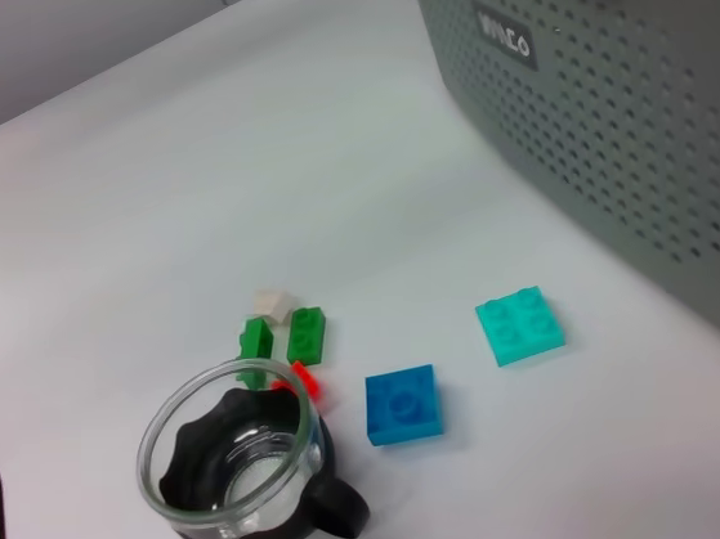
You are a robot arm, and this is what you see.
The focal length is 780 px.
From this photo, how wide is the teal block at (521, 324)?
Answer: 3.2 cm
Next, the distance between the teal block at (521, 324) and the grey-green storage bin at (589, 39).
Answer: 13.3 cm
